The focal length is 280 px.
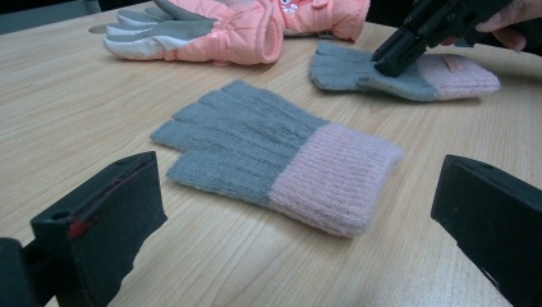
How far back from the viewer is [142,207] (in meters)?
0.079

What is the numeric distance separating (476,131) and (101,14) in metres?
0.539

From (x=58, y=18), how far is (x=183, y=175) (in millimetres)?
1535

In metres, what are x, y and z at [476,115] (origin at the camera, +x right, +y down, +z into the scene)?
(0.172, -0.032, 0.231)

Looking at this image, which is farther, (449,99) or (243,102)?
(449,99)

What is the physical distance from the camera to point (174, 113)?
8.47 inches

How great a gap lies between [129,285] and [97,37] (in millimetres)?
365

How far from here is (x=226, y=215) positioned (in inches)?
6.05

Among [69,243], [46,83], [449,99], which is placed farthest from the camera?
[46,83]

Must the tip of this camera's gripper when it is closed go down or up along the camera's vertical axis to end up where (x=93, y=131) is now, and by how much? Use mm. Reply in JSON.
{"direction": "up", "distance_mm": 25}

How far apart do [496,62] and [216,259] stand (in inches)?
14.74

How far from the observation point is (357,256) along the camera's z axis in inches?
5.34

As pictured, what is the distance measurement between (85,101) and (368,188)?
245 millimetres

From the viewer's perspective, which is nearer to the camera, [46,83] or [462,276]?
[462,276]

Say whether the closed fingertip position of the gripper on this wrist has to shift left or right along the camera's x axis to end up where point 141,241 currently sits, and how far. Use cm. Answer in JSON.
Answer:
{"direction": "left", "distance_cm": 4.6}

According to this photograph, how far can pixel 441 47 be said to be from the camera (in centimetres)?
33.8

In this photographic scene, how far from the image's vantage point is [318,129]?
0.613ft

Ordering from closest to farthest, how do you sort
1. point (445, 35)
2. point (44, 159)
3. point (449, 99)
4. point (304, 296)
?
point (304, 296) < point (44, 159) < point (445, 35) < point (449, 99)

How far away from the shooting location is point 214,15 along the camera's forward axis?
0.306 metres

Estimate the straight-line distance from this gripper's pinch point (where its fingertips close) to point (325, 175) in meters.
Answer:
0.044

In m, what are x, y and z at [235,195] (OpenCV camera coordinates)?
(-0.020, 0.023, 0.158)

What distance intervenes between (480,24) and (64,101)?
14.04 inches

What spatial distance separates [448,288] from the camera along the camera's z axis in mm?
124

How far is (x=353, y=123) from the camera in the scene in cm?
22.1

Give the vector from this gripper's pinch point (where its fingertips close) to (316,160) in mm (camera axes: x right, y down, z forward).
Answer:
(17, -3, 50)

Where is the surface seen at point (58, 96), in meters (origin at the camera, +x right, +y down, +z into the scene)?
(-0.194, -0.052, 0.250)

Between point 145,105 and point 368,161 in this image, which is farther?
point 145,105
